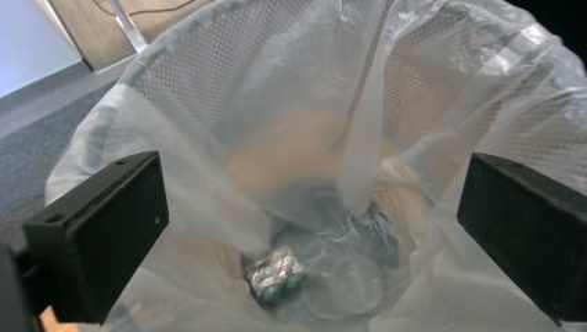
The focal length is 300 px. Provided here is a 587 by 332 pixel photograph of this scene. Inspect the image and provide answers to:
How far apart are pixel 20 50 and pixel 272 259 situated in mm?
1520

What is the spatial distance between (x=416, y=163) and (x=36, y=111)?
1.680 metres

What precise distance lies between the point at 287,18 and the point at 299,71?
0.036 metres

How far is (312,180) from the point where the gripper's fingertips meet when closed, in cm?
21.9

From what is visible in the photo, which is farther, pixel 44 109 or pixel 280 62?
pixel 44 109

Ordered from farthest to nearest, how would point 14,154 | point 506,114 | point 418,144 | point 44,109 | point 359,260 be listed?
point 44,109 > point 14,154 > point 359,260 > point 418,144 > point 506,114

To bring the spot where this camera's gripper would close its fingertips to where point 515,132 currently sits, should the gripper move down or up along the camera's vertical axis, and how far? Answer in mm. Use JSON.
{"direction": "up", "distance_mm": 20}

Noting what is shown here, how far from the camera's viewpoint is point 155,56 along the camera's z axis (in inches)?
6.52

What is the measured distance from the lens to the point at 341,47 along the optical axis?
0.207 metres

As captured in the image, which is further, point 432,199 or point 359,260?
point 359,260

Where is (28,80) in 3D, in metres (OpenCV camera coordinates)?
(-1.159, -0.373, 1.304)

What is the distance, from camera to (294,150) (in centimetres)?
28.5

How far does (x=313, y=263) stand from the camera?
13.70 inches

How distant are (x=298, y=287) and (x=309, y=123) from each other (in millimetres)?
191

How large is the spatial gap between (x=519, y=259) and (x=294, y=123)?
19.9 centimetres

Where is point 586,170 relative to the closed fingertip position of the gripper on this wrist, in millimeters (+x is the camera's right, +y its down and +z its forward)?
(114, 0, 15)

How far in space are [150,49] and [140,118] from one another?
4.2cm

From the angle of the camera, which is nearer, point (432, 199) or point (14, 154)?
point (432, 199)

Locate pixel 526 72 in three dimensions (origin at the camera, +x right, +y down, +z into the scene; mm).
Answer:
(118, -47, 151)

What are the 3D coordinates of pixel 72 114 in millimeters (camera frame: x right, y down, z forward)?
(-977, -231, 1319)

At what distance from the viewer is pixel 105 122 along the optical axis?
14.1cm

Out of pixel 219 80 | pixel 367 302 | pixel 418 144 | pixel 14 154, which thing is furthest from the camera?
pixel 14 154

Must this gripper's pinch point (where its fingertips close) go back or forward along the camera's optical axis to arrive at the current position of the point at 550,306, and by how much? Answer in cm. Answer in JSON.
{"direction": "back", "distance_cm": 4.5}

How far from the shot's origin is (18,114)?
1.332 meters

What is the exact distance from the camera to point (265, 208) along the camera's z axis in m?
0.326

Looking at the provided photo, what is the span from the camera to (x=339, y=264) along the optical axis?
0.346 metres

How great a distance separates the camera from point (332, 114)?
0.252 meters
